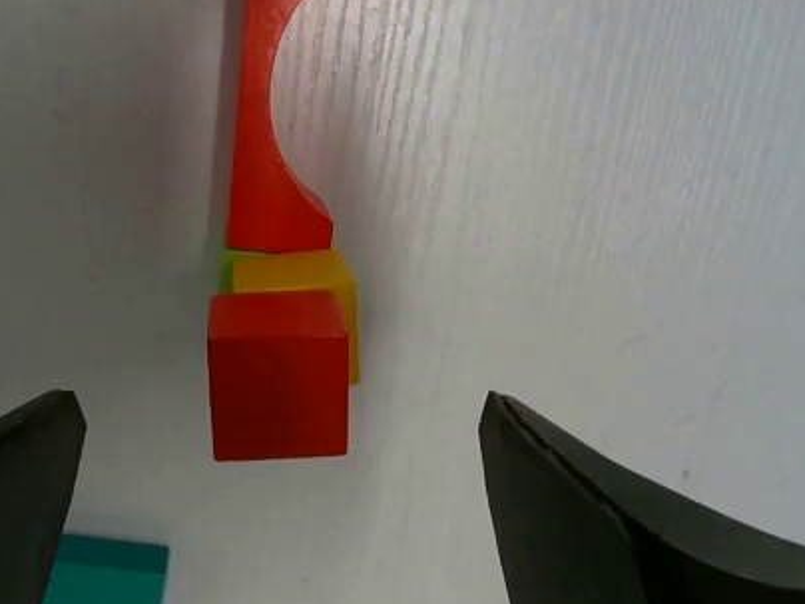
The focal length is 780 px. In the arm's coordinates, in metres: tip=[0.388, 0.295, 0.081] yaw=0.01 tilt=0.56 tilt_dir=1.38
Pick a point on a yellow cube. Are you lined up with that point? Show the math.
Yellow cube: at (301, 270)
Spot straight below the gripper: (280, 409)
Gap right in the image ≈ 0.007 m
Gap up in the image ≈ 0.020 m
Image right, in the arm's axes = (cos(yaw), sin(yaw)) = (cos(0.01), sin(0.01)) = (1.000, 0.010)
Image up, in the arm's axes = (-sin(yaw), cos(yaw)) = (-0.010, 1.000)
Move = gap right × image right + gap up × image up = 0.007 × (1.000, 0.010) + 0.020 × (-0.010, 1.000) = (0.007, 0.020) m
Goal = tip + move = (0.388, 0.295) + (0.007, 0.020) = (0.395, 0.315) m
Length of the move = √(0.007² + 0.020²) = 0.021 m
Lined up (within 0.02 m)? 0.021 ≥ 0.02, so no
